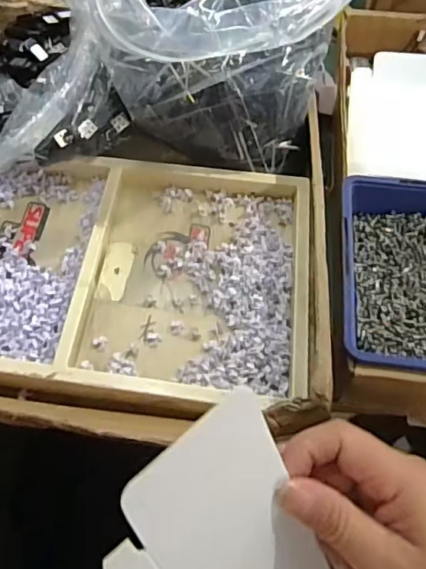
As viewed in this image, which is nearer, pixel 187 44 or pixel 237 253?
pixel 187 44

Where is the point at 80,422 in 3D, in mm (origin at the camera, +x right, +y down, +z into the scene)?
(-83, 84, 354)

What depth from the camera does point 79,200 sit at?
458 mm

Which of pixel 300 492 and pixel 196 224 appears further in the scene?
pixel 196 224

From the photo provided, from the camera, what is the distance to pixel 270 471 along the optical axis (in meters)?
0.264

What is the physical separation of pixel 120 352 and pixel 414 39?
1.360ft

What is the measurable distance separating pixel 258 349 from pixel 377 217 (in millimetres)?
134

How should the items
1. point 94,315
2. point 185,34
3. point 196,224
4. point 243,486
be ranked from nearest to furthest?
point 243,486, point 185,34, point 94,315, point 196,224

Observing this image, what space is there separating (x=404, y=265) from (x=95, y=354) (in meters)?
0.230

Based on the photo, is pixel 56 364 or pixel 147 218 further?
pixel 147 218

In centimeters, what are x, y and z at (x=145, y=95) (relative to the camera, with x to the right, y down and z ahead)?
(-5.2, -14.6, 40.4)

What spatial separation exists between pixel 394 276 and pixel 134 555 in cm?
26.4

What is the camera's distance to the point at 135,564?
0.749 feet

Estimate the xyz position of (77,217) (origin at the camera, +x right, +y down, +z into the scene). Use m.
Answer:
(-0.113, -0.058, 0.448)

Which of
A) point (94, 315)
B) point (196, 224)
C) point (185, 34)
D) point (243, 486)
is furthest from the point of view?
point (196, 224)

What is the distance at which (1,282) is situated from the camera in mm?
410

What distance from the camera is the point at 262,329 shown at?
40.1 centimetres

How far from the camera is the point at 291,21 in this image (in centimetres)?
35.5

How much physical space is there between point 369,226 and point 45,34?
15.01 inches

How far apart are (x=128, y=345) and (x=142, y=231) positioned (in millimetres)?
99

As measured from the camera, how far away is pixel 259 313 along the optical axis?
0.407 meters

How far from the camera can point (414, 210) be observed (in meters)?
0.418

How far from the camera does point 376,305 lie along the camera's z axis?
39.3cm
